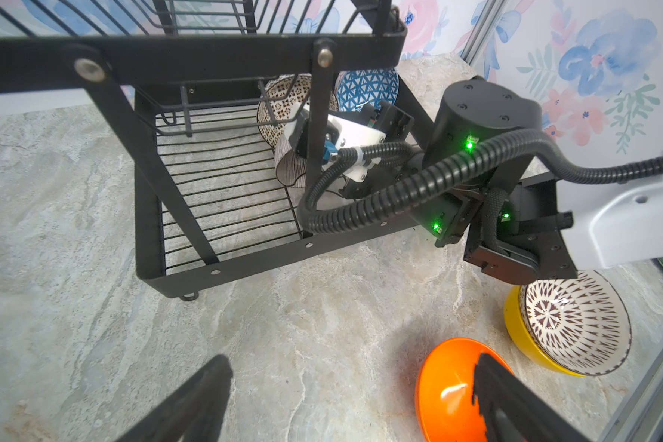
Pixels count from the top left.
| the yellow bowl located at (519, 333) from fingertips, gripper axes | Right by 197 millimeters; down by 151 millimeters; forward by 143 millimeters. |
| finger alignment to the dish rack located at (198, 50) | Left by 64 millimeters; up by 101 millimeters. |
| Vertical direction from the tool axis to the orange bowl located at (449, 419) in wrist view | Down. |
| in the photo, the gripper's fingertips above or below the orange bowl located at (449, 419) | Above. |
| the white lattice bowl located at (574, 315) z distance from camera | 316 millimeters. |
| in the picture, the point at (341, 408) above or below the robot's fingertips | Below. |
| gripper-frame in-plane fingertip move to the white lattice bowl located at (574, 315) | Right by 282 millimeters; down by 151 millimeters. |
